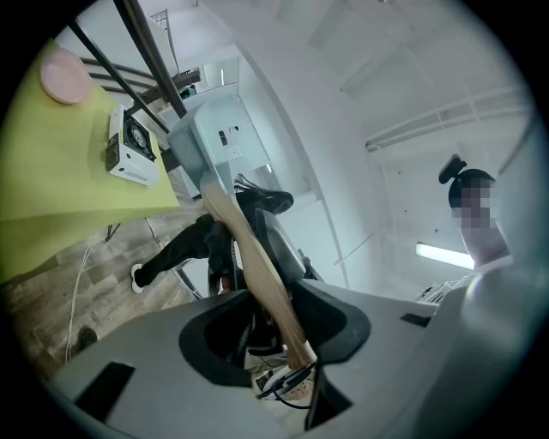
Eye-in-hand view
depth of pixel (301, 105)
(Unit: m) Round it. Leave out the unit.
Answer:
1.5
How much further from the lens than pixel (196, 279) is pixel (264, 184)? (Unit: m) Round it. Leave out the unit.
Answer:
2.2
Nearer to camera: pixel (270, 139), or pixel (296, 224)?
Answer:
pixel (296, 224)
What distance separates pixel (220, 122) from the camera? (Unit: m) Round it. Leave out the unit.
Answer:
3.1
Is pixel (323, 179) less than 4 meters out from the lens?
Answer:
Yes.
